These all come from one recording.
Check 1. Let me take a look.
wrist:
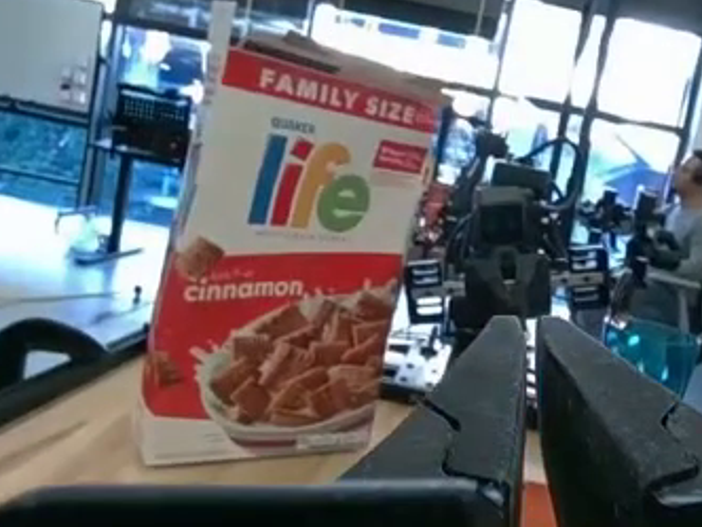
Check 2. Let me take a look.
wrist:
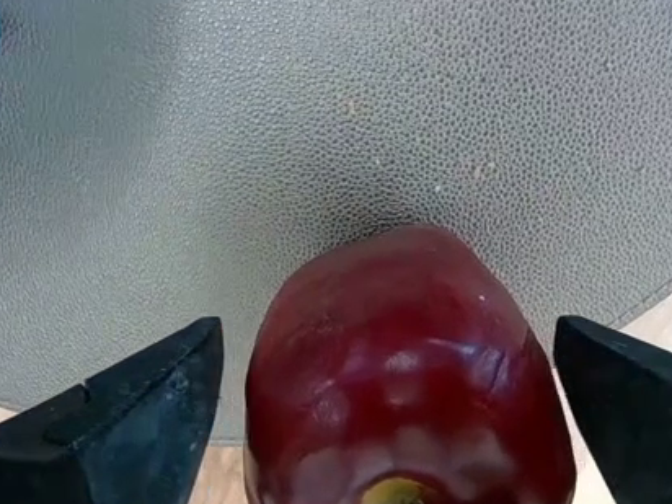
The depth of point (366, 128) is fourteen centimetres.
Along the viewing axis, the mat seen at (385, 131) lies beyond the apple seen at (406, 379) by six centimetres.
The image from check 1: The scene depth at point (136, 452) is fifty-nine centimetres.
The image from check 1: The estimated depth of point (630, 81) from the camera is four hundred sixty centimetres.
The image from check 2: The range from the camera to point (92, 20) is thirteen centimetres.
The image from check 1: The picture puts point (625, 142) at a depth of four hundred sixty-seven centimetres.
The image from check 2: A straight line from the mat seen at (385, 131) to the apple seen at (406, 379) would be eight centimetres long.
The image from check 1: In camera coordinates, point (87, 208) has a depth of five hundred twenty-one centimetres.
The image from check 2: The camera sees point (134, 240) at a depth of sixteen centimetres.
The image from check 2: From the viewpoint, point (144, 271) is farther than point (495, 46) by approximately three centimetres.
